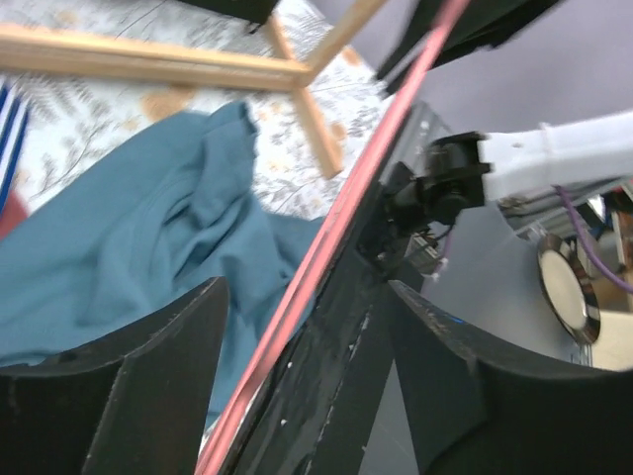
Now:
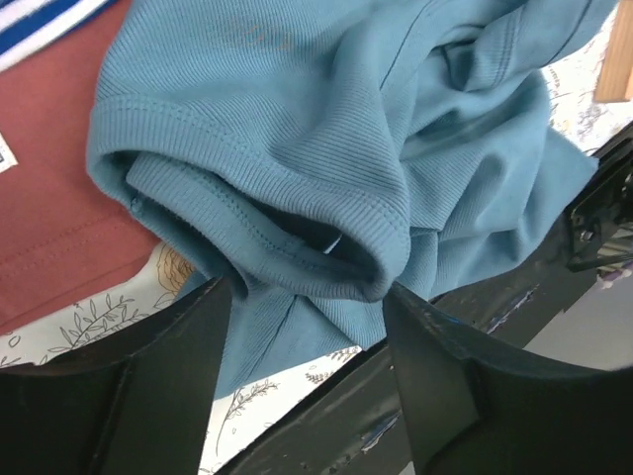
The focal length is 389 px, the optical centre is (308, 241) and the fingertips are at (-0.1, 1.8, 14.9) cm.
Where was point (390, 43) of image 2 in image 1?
[123, 240]
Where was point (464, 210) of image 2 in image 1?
[239, 291]
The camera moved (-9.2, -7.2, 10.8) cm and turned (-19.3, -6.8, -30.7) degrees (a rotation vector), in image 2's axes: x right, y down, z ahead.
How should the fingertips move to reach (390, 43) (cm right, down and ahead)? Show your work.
Same point in image 1: (123, 240)
Lens distortion: small
With the camera's turn undone = (123, 240) rotated by (19.3, 6.8, 30.7) degrees = (223, 23)
Shift in x = 223 − 390 = -167 px
Pixels from centre = 223 − 308 = -85 px
Depth = (focal length × move right − pixels from centre × move ahead) / shift = (389 × (-9.2) − (-85) × 10.8) / (-167) = (-3578.8 − (-918)) / (-167) = -2660.8 / (-167) = 15.9 cm
Right of the camera = (x − centre x) × depth / focal length = (390 − 308) × 15.9 / 389 = 3.4 cm
Down from the camera = (y − centre y) × depth / focal length = (43 − 241) × 15.9 / 389 = -8.1 cm
From the fingertips = (right, down, depth) − fingertips = (3.4, -8.1, 15.9) − (-0.1, 1.8, 14.9) = (3.5, -9.9, 1.0) cm
If I closed now, would that point be between the fingertips? no
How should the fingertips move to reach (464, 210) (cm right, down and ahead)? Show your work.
Same point in image 1: (239, 291)
Lens distortion: small
With the camera's turn undone = (239, 291) rotated by (19.3, 6.8, 30.7) degrees = (302, 134)
Shift in x = 302 − 464 = -162 px
Pixels from centre = 302 − 308 = -6 px
Depth = (focal length × move right − pixels from centre × move ahead) / shift = (389 × (-9.2) − (-6) × 10.8) / (-162) = (-3578.8 − (-64.8)) / (-162) = -3514 / (-162) = 21.7 cm
Right of the camera = (x − centre x) × depth / focal length = (464 − 308) × 21.7 / 389 = 8.7 cm
Down from the camera = (y − centre y) × depth / focal length = (210 − 241) × 21.7 / 389 = -1.7 cm
From the fingertips = (right, down, depth) − fingertips = (8.7, -1.7, 21.7) − (-0.1, 1.8, 14.9) = (8.8, -3.5, 6.8) cm
If I closed now, would that point be between the fingertips? no
